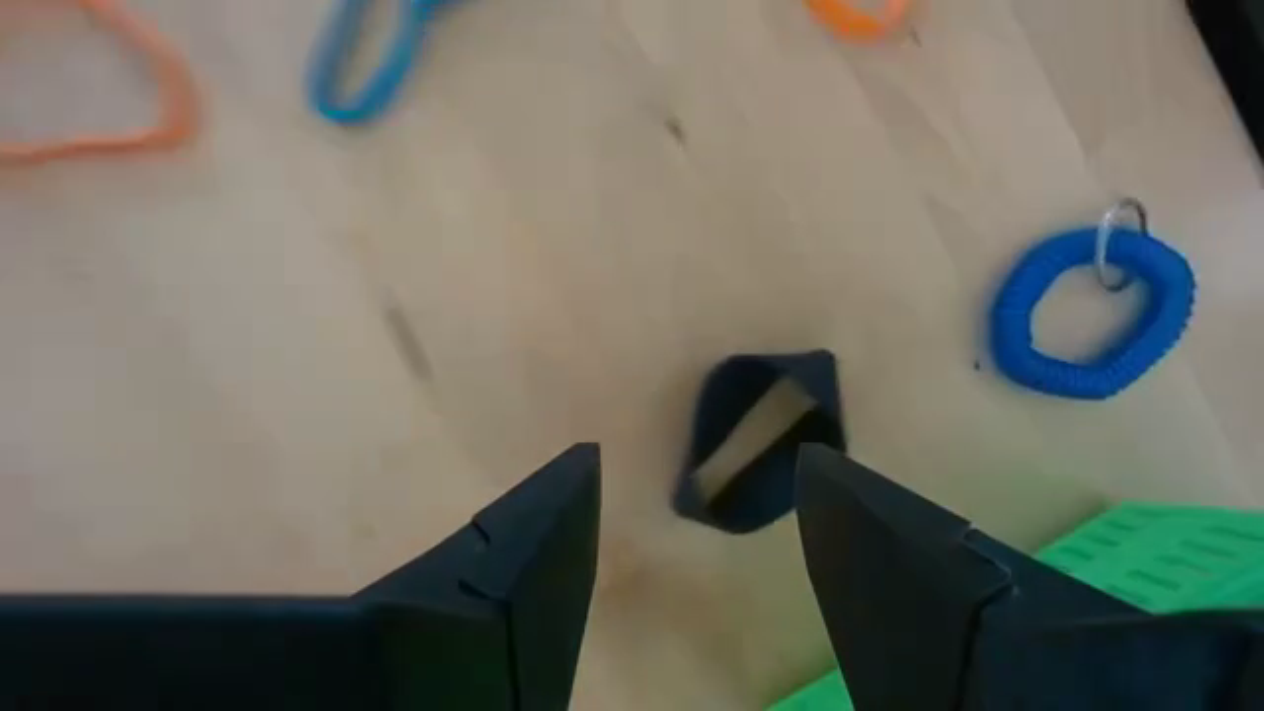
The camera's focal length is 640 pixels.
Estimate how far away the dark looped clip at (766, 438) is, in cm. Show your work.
Physical size ≈ 4.7 cm
Edges: (744, 532), (788, 353)
Size in the image = √((788 - 744)² + (532 - 353)²) = 184 px
Distance = focal length · physical size / size in the image = 640 · 4.7 / 184 = 16.3 cm
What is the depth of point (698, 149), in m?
0.17
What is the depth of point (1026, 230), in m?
0.18
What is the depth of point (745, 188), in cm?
16.9
